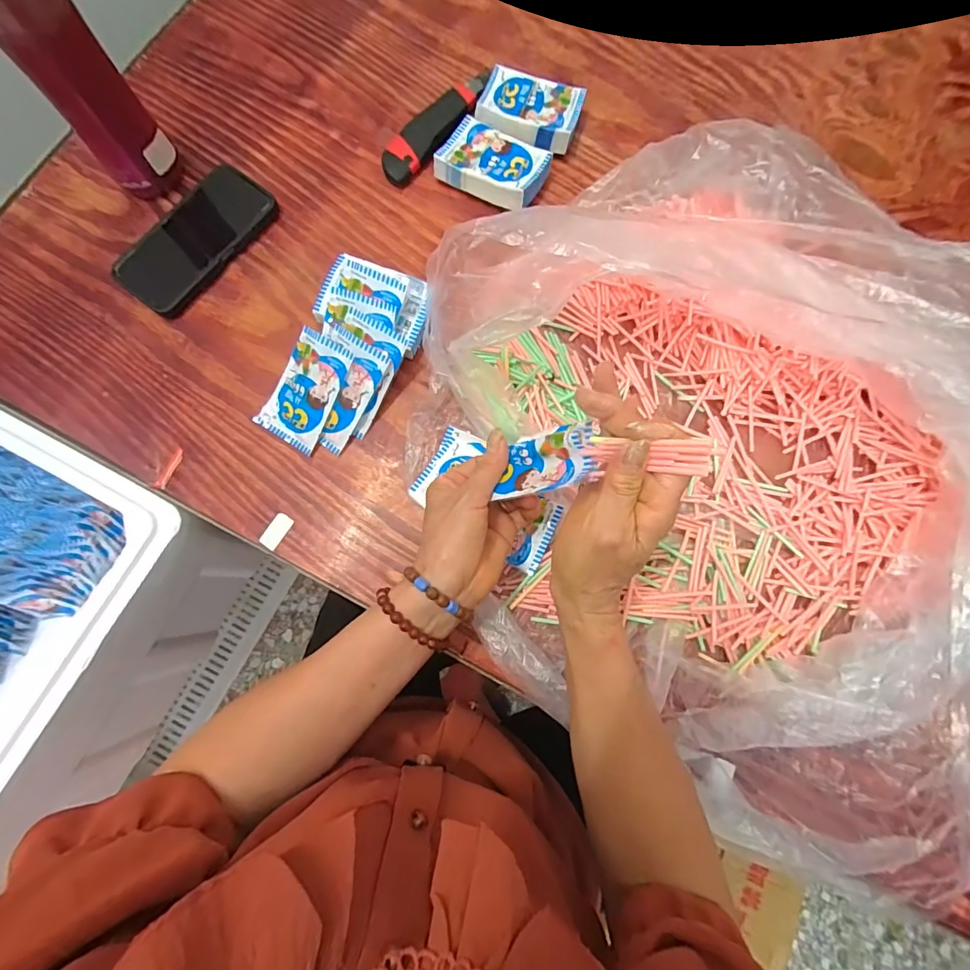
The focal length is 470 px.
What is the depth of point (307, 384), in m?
0.436
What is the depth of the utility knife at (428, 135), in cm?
51.4
